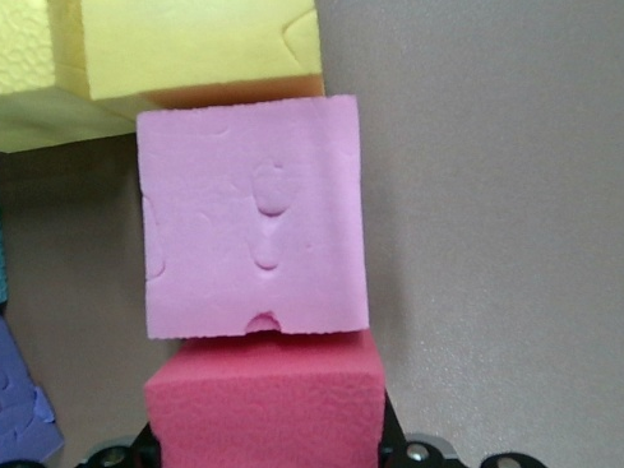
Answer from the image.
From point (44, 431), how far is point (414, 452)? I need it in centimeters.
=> Looks like 15.1 centimeters.
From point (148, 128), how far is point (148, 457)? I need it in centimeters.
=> Looks like 8.3 centimeters.
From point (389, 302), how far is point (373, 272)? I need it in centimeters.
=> Looks like 1.3 centimeters.
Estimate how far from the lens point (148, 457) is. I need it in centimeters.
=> Close to 12.0 centimeters.
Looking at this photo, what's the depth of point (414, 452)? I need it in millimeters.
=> It's roughly 114 millimeters from the lens.
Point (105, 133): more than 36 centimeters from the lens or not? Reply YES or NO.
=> NO.
